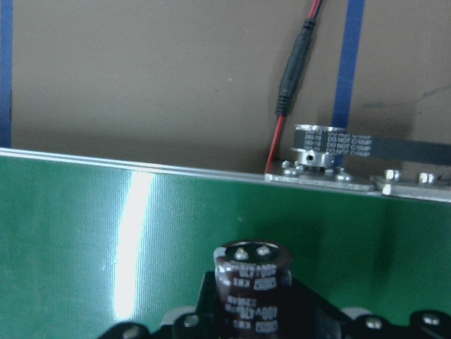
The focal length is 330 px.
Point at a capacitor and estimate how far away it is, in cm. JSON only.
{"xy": [252, 272], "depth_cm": 11.5}
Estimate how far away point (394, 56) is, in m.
0.20
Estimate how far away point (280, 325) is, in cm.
11.9
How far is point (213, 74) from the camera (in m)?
0.22
